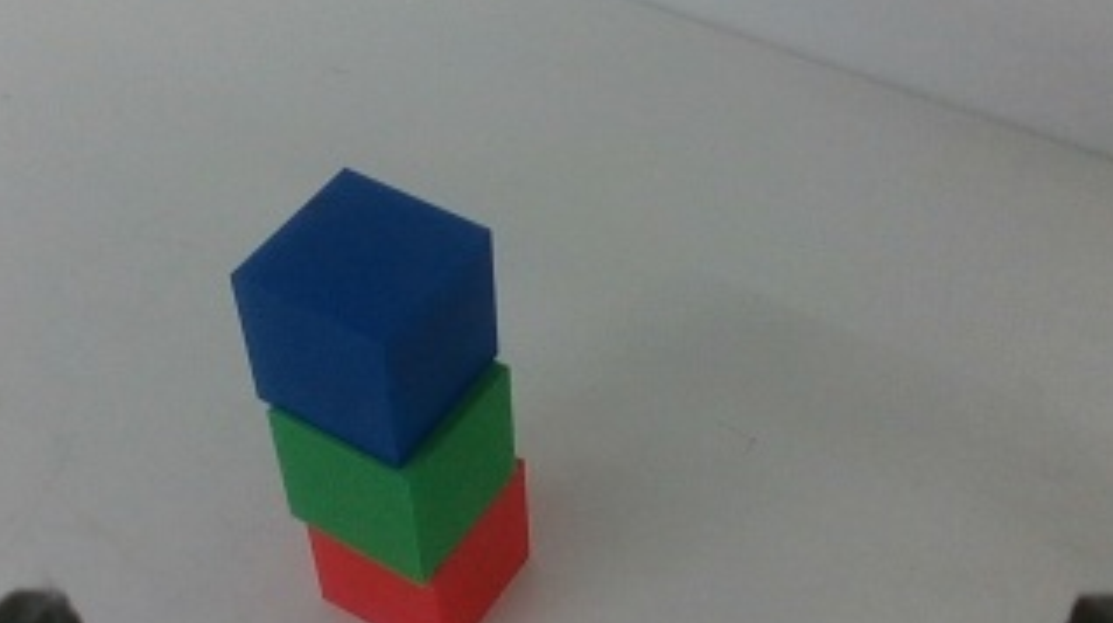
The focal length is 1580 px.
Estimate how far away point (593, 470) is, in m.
0.557
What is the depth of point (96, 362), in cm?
59.8
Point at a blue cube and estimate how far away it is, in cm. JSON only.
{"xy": [362, 292], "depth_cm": 40.9}
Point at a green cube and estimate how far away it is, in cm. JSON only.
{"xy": [400, 509], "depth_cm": 43.9}
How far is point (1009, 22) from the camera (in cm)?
63.9
